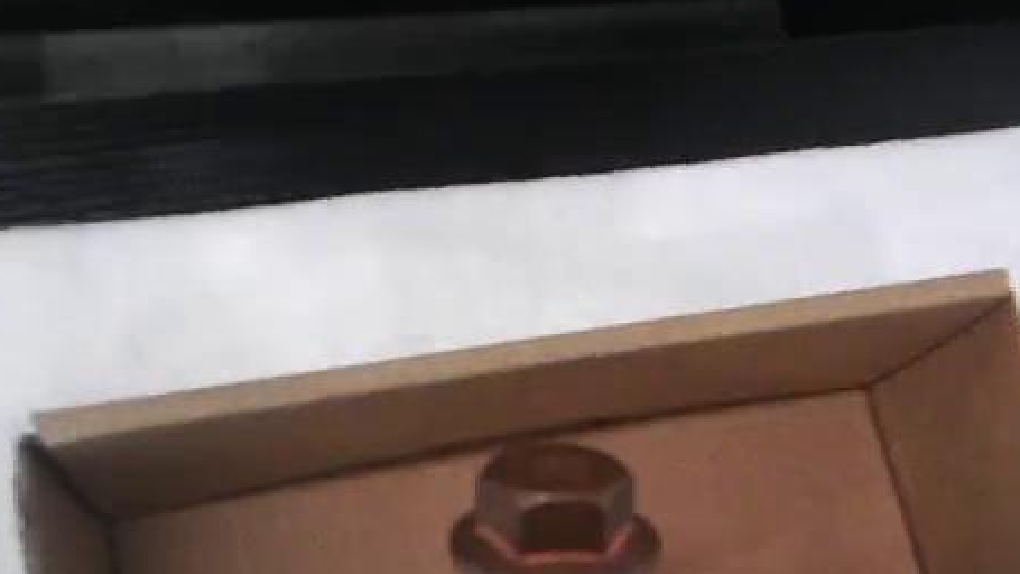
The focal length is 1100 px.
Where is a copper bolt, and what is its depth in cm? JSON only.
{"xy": [550, 525], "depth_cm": 10.0}
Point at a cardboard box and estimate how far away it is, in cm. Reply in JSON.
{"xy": [852, 485], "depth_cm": 20.6}
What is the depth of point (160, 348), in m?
0.195
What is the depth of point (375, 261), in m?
0.211
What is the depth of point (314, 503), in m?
0.189
